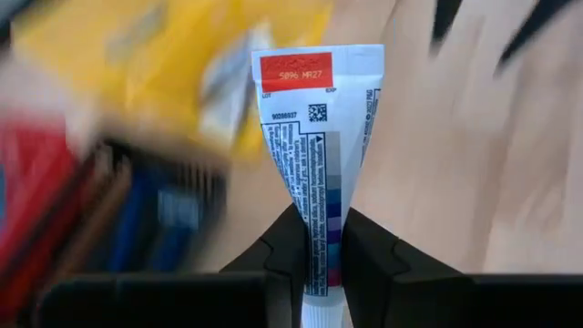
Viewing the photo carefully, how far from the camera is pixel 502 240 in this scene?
218 millimetres

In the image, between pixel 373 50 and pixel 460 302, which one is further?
pixel 373 50

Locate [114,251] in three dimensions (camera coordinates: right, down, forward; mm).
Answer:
(-132, 63, 215)

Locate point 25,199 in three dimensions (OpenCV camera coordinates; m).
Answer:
(-0.182, 0.023, 0.198)

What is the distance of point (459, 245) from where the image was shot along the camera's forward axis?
21.9 centimetres

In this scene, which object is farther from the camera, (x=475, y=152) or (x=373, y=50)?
(x=475, y=152)

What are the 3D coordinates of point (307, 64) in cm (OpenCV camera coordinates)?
(0.3, -2.6, 7.6)

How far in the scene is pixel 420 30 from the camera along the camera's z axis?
0.978ft

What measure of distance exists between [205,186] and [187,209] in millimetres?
24

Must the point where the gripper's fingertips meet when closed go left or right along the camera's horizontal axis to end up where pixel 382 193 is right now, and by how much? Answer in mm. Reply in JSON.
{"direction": "right", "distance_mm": 61}

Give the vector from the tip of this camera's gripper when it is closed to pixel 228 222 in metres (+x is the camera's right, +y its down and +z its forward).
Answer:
(-0.063, 0.026, 0.127)

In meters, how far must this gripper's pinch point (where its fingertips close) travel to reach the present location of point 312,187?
0.03

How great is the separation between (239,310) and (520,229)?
0.848ft

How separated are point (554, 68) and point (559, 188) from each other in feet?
0.39

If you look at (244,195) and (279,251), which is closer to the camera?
(279,251)

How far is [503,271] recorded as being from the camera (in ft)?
0.69

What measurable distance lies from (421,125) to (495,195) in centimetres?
8.0

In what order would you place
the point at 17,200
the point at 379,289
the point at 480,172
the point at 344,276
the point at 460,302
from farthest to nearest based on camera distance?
the point at 480,172 > the point at 17,200 > the point at 344,276 > the point at 379,289 > the point at 460,302

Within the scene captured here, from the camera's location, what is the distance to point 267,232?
0.261 ft

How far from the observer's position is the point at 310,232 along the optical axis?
3.25 inches

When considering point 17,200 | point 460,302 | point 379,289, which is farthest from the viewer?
point 17,200

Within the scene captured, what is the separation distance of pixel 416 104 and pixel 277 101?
0.23m

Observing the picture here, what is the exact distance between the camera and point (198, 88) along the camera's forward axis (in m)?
0.27

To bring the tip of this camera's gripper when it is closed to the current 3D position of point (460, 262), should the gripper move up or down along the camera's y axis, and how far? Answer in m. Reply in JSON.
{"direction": "down", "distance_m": 0.051}

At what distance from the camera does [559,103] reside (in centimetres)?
25.8

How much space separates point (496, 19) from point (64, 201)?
1.374 feet

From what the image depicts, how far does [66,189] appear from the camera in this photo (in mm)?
206
